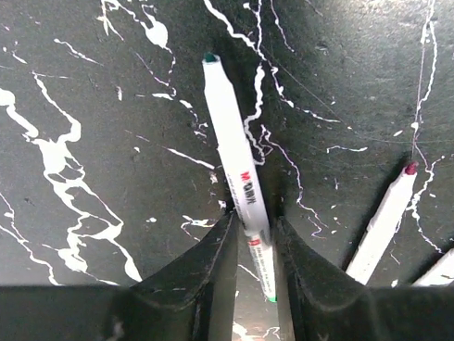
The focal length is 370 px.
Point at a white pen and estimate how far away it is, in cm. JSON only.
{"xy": [235, 154], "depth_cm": 11.2}
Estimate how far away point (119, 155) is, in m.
0.125
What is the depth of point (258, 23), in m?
0.091
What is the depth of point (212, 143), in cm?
12.0
